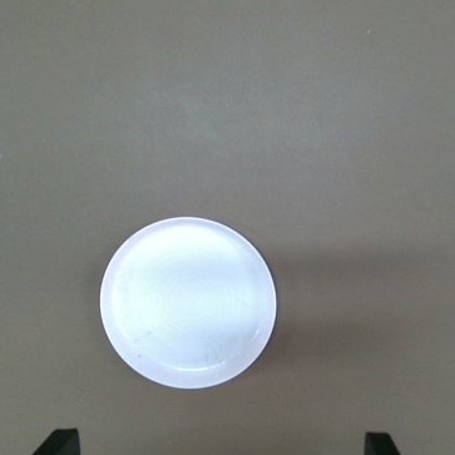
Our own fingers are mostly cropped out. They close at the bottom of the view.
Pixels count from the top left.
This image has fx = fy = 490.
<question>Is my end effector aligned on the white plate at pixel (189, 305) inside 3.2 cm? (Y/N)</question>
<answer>N</answer>
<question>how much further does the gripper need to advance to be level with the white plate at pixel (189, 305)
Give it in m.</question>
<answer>0.363</answer>
